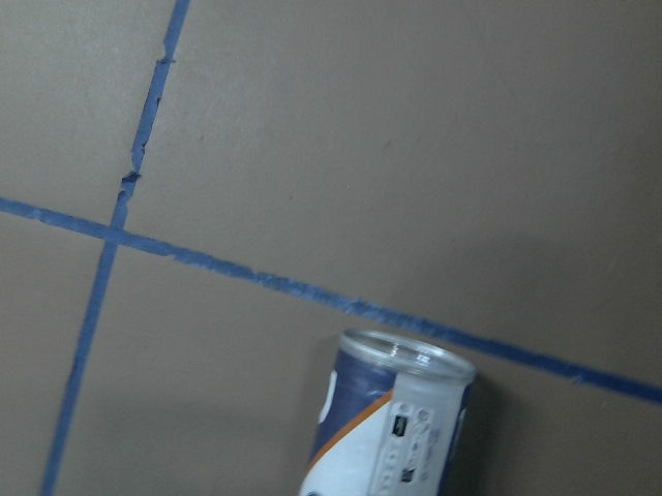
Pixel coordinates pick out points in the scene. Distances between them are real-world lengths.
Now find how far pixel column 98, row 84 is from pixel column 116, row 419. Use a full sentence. The estimated distance from pixel column 98, row 84 to pixel column 116, row 419 is 9.2 in.
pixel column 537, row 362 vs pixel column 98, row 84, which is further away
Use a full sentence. In terms of distance to the camera, between pixel column 537, row 362 and pixel column 98, row 84 the larger belongs to pixel column 98, row 84.
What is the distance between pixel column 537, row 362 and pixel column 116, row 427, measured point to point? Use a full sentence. Measured point to point, pixel column 537, row 362 and pixel column 116, row 427 are 10.9 in apart.
